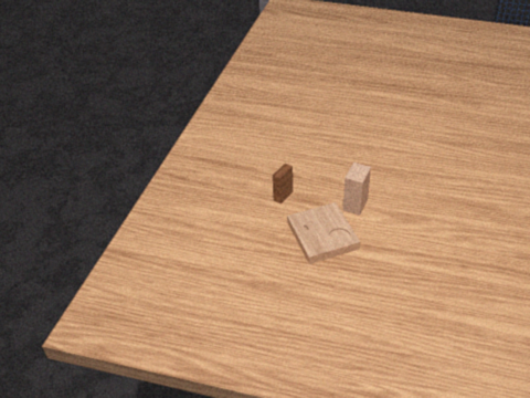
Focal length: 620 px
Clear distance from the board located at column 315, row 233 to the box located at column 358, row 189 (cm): 1
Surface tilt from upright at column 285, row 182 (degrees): 0
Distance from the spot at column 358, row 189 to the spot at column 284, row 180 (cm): 11
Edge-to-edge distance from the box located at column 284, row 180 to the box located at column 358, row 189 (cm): 9
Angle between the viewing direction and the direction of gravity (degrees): 47
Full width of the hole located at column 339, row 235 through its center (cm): 3
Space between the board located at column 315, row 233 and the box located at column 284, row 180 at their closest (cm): 4
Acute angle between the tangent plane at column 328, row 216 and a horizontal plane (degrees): 0
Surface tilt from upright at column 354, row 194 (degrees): 0
